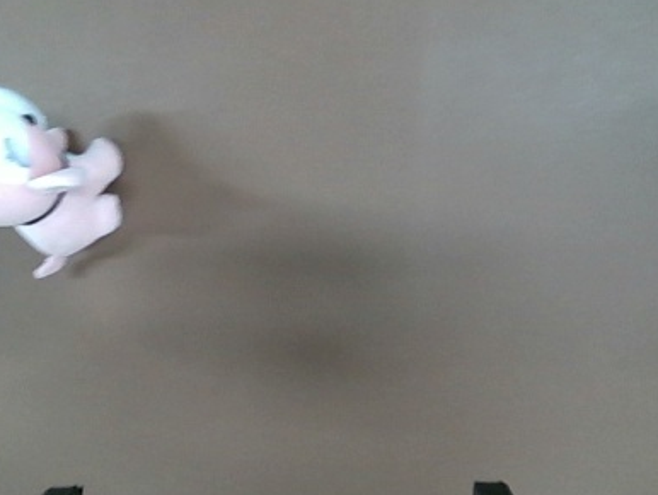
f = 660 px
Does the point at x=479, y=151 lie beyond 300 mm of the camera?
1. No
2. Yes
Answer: 2
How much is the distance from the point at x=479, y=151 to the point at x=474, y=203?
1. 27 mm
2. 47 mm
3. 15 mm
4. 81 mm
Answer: 2
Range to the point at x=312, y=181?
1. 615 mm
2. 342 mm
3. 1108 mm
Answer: 1
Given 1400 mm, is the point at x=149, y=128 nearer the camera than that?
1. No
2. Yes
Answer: 2
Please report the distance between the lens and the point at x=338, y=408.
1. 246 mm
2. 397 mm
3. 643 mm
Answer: 3
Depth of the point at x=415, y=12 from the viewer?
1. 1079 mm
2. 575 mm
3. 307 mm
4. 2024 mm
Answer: 2
